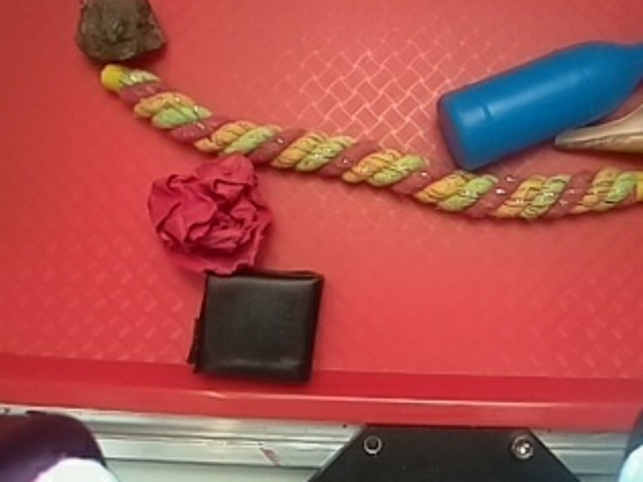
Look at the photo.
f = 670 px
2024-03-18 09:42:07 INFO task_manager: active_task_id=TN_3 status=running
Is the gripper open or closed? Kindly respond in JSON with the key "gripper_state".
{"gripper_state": "open"}
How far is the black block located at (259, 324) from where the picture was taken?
269 mm
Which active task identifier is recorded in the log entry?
The identifier is TN_3.
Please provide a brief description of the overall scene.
Several objects rest on a red textured surface, including a twisted multicoloured rope, a blue bottle-shaped object, a crumpled red item, a dark square object and a brown lumpy object. A pale metallic strip and a black fitting with screws are visible along the lower edge of the view.
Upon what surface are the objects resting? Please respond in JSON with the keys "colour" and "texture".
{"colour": "red", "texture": "embossed crosshatch pattern"}
